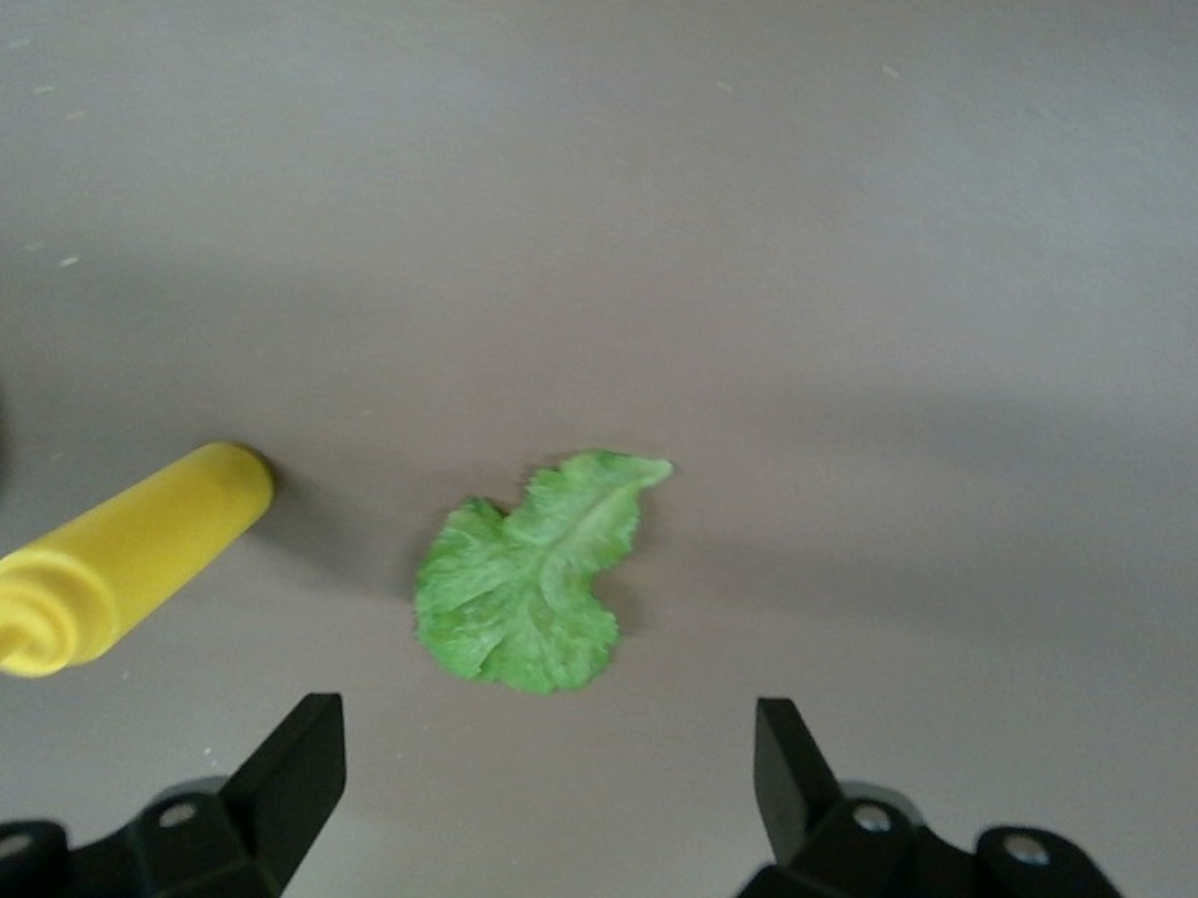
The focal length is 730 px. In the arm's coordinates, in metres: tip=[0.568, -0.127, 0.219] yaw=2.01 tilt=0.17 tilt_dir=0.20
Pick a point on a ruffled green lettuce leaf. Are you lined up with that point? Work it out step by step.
Ruffled green lettuce leaf: pixel (530, 575)
Where the gripper would land: (595, 446)
Gap right in the image ≈ -0.035 m
Gap up in the image ≈ -0.068 m
Image right, in the arm's axes = (cos(yaw), sin(yaw)) = (cos(2.01), sin(2.01)) = (-0.425, 0.905)
Image up, in the arm's axes = (-sin(yaw), cos(yaw)) = (-0.905, -0.425)
Move = gap right * image right + gap up * image up = -0.035 * (-0.425, 0.905) + (-0.068) * (-0.905, -0.425) = (0.076, -0.003) m
Target = tip + move = (0.568, -0.127) + (0.076, -0.003) = (0.644, -0.130) m
Length of the move = sqrt(0.076^2 + (-0.003)^2) = 0.076 m
Lined up (within 0.02 m)? 0.076 >= 0.02, so no
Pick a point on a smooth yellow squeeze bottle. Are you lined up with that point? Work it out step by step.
Smooth yellow squeeze bottle: pixel (122, 554)
Where the gripper would land: (595, 446)
Gap right in the image ≈ -0.179 m
Gap up in the image ≈ -0.011 m
Image right, in the arm's axes = (cos(yaw), sin(yaw)) = (cos(2.01), sin(2.01)) = (-0.425, 0.905)
Image up, in the arm's axes = (-sin(yaw), cos(yaw)) = (-0.905, -0.425)
Move = gap right * image right + gap up * image up = -0.179 * (-0.425, 0.905) + (-0.011) * (-0.905, -0.425) = (0.086, -0.157) m
Target = tip + move = (0.568, -0.127) + (0.086, -0.157) = (0.654, -0.284) m
Length of the move = sqrt(0.086^2 + (-0.157)^2) = 0.179 m
Lined up (within 0.02 m)? 0.179 >= 0.02, so no
